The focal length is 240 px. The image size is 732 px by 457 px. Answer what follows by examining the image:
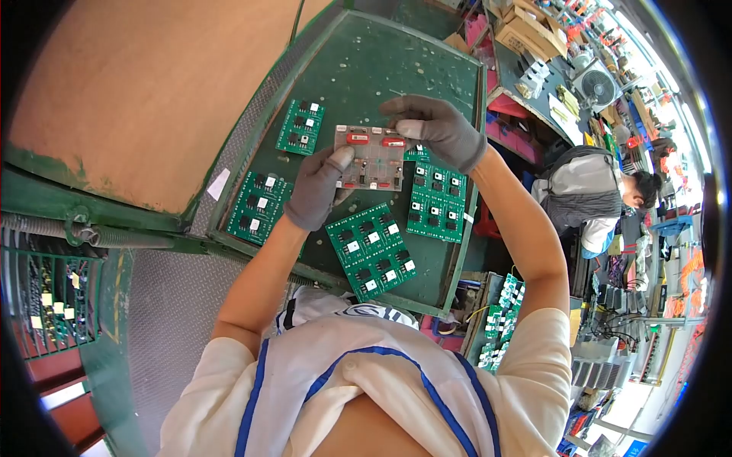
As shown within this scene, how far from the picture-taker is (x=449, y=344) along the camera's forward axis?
1.001m

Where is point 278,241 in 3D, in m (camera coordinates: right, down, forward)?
(-0.105, 0.021, 0.299)

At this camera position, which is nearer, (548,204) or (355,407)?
(355,407)

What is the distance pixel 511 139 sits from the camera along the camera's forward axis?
4.133 feet

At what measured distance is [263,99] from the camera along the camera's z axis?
17.49 inches

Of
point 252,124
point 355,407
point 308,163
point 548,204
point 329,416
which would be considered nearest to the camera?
point 329,416

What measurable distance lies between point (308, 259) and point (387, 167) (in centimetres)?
26.7

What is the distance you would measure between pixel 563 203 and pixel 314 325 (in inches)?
45.83

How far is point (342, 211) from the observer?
499 mm

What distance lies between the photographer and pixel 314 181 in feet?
0.902

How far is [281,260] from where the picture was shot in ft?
1.009

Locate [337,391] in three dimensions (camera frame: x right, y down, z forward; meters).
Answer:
(-0.018, 0.149, 0.175)

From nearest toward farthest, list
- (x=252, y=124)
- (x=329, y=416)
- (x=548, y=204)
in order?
(x=329, y=416)
(x=252, y=124)
(x=548, y=204)

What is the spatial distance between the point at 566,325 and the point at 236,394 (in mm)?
370

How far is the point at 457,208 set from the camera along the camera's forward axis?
497mm

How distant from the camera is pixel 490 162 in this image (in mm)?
258

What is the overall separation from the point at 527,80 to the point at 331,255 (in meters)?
1.361

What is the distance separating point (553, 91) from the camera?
2.970ft

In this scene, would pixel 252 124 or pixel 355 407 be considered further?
pixel 252 124

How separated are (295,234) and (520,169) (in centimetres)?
169.4

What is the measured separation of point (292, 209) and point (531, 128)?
1.721 m

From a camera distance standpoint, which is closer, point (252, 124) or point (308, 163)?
point (308, 163)

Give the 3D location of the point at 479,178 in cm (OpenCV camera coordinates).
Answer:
(16.2, -6.3, 28.2)
